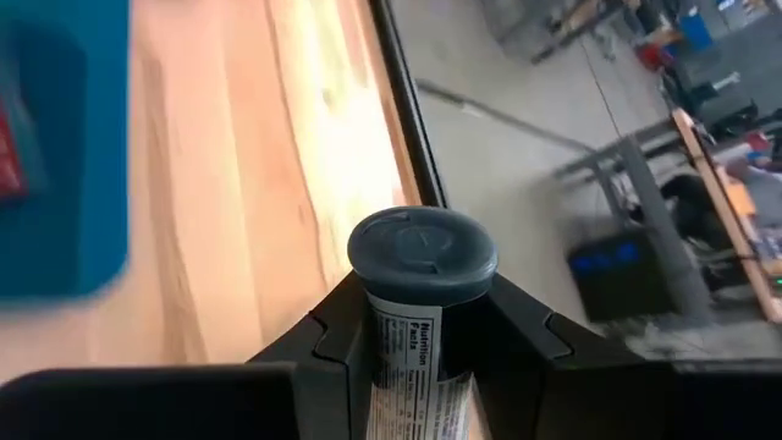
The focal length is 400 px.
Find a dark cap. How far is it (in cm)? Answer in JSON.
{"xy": [422, 249], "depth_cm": 8.4}
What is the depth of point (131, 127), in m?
0.241
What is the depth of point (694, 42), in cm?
431.0
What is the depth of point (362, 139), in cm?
37.6
